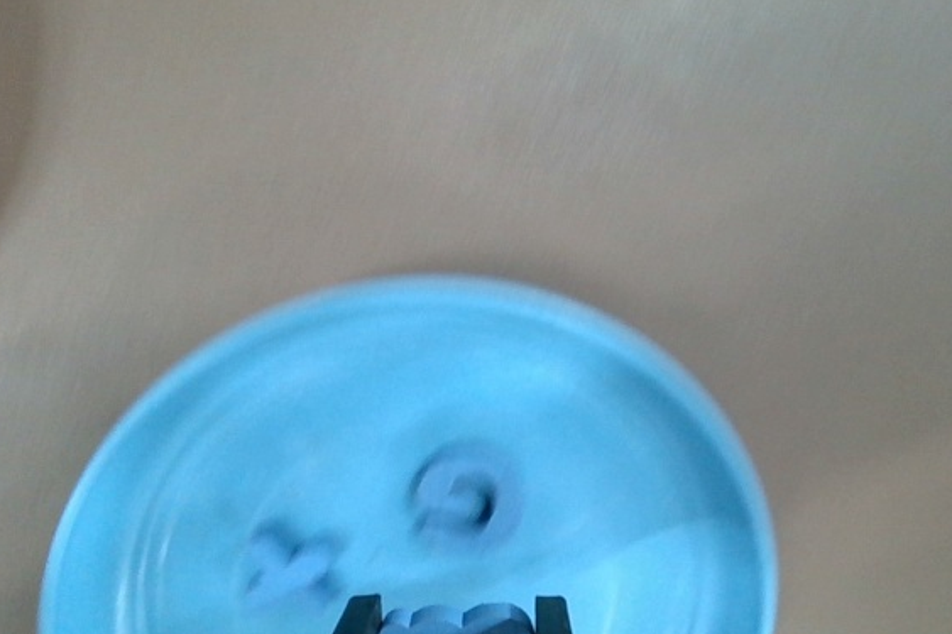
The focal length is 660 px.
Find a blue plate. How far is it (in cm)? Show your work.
Position in the image: (305, 435)
Opposite edges: (62, 521), (754, 474)
Size in the image = √((754 − 62)² + (521 − 474)²) = 694 px
Physical size ≈ 17.8 cm
Depth = focal length × physical size ÷ size in the image = 660 × 17.8 ÷ 694 = 16.9 cm
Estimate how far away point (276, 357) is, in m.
0.168
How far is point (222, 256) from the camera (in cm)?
17.4
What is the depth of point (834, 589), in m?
0.226
